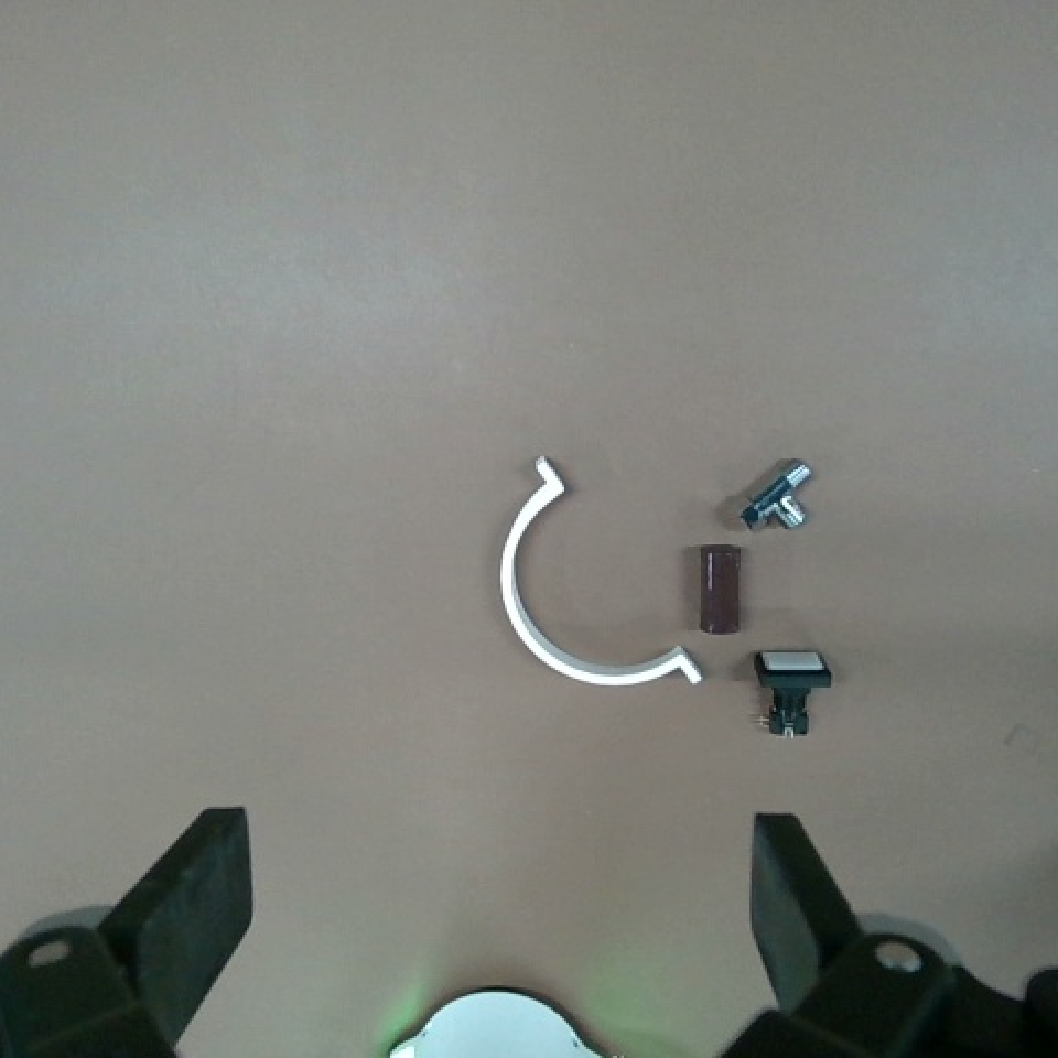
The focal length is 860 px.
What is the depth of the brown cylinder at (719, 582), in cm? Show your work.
True size ≈ 6.4 cm
Edge pixels: (719, 545), (719, 633)
Size in the image = 633 − 545 = 88 px
Depth = focal length × true size ÷ size in the image = 860 × 6.4 ÷ 88 = 62.5 cm
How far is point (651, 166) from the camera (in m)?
0.586
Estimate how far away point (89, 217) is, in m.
0.614
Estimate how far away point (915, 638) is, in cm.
63.4
